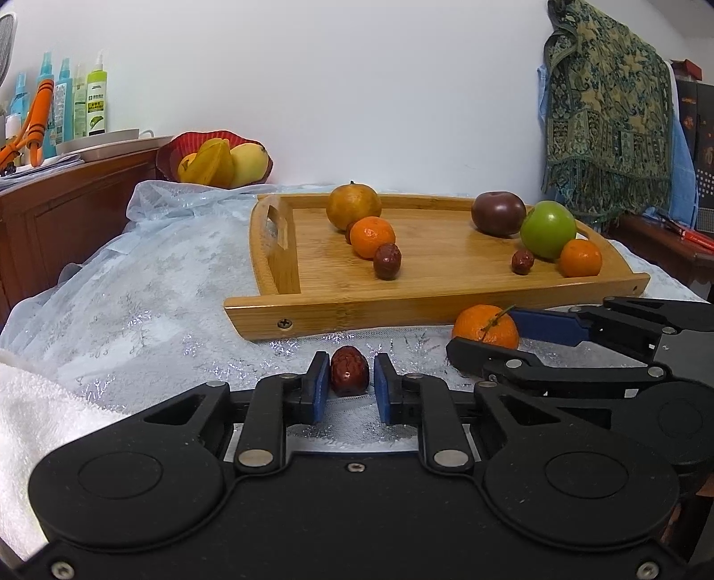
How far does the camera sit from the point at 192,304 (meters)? 0.214
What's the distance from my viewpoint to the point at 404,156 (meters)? 0.731
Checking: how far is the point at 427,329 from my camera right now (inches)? 7.6
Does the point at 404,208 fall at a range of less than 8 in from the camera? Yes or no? No.
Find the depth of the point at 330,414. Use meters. 0.141
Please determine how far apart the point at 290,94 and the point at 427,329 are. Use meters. 0.646
